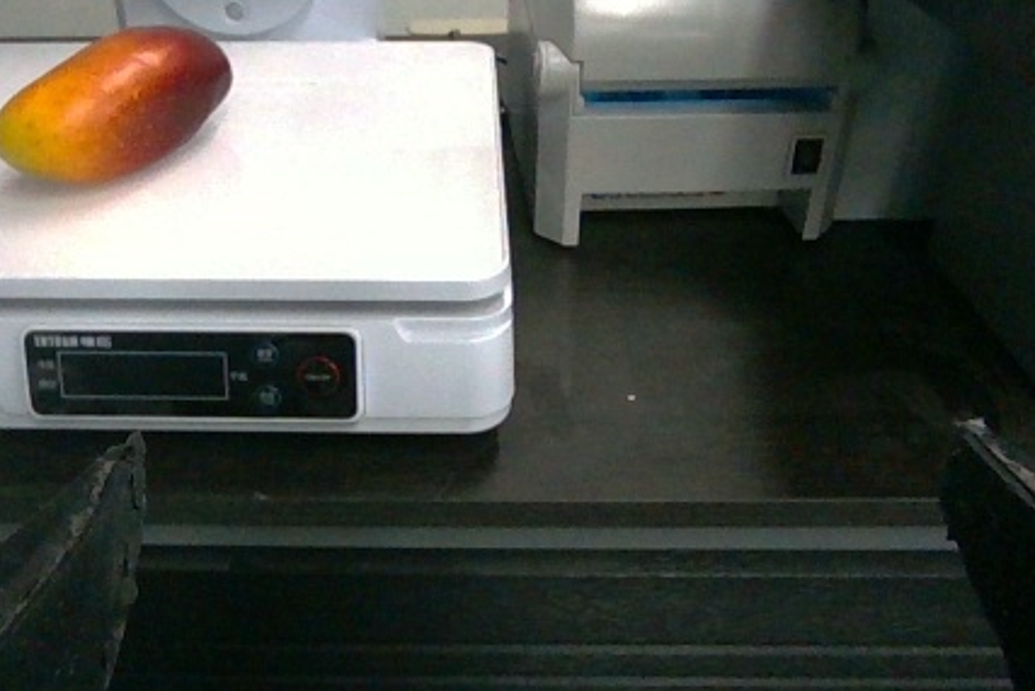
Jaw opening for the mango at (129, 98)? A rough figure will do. 6 centimeters.
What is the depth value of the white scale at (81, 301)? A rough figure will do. 38 centimeters.
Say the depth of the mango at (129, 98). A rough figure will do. 43 centimeters.
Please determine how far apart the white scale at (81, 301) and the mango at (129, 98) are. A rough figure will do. 10 centimeters.
